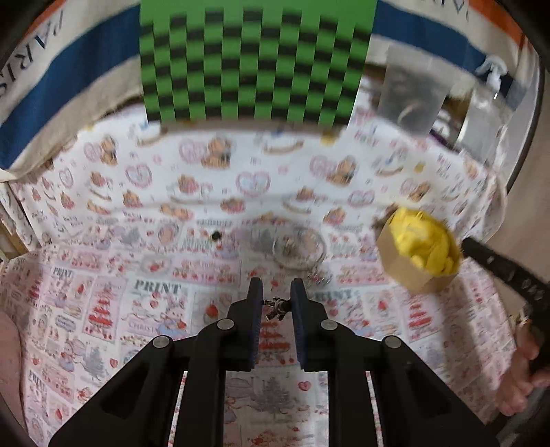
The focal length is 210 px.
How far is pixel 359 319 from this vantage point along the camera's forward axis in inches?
7.27

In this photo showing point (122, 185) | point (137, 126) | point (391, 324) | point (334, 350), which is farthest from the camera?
point (122, 185)

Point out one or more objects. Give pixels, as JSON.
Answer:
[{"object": "small charm", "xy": [275, 306]}]

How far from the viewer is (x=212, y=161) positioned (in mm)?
197

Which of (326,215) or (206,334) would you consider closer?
(206,334)

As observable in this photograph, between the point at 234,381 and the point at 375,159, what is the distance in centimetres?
25.6

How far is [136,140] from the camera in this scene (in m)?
0.168

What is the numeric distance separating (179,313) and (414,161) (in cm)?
30.3

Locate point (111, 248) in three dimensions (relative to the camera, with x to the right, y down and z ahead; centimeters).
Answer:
(-20.7, 2.4, 21.1)

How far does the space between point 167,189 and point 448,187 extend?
1.215 feet

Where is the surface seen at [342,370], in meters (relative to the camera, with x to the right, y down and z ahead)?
(0.021, 0.042, 0.051)

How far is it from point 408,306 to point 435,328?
50 millimetres

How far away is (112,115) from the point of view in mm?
161

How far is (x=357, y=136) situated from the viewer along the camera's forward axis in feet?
0.606

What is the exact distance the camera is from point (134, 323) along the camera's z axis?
0.154 meters

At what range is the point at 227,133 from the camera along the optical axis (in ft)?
0.583

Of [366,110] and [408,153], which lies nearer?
[408,153]

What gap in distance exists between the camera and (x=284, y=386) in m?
0.138
